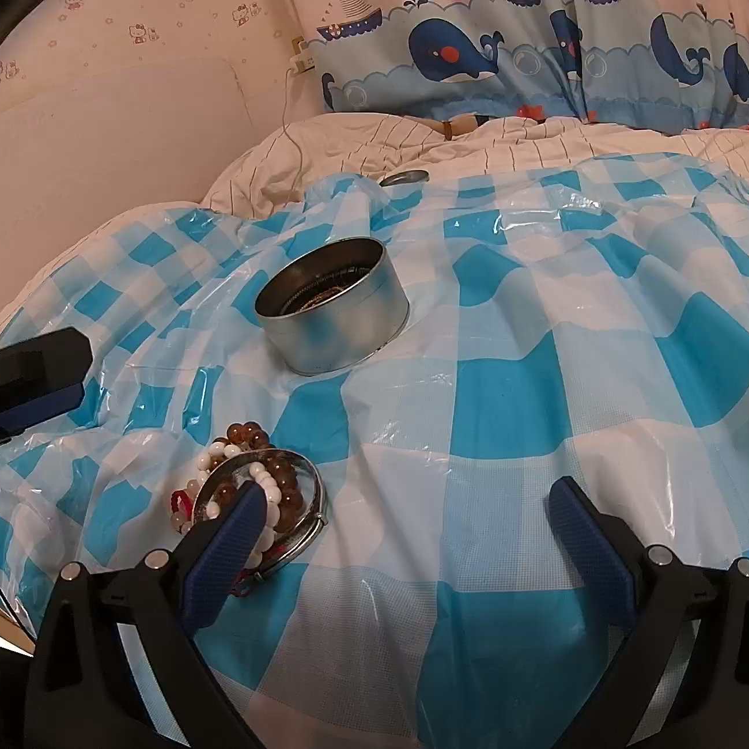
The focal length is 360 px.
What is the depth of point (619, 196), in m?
0.315
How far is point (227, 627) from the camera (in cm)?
9.5
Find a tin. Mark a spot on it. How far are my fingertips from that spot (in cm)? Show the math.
Where the fingertips would meet: pixel (411, 484), depth ~ 12.9 cm
Tin: pixel (337, 311), depth ~ 19.1 cm
Ahead = object depth - fingertip depth = 19.1 - 12.9 = 6.2 cm
Right of the fingertips ~ -4.1 cm
Down from the fingertips ~ -7.8 cm
Distance = sqrt(ahead**2 + right**2 + down**2) = sqrt(6.2**2 + (-4.1)**2 + (-7.8)**2) = 10.8 cm
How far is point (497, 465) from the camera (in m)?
0.129
